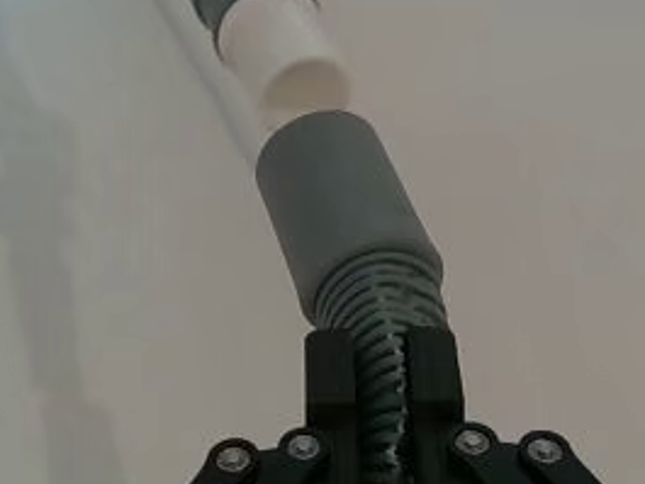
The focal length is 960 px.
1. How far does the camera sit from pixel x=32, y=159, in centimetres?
~50 centimetres
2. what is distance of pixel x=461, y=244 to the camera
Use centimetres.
~61 centimetres
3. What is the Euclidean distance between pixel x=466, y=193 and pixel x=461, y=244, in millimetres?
~34 millimetres
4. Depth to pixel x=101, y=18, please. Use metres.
~0.67 metres
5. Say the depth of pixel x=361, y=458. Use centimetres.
~16 centimetres
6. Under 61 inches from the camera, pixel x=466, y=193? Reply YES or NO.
YES
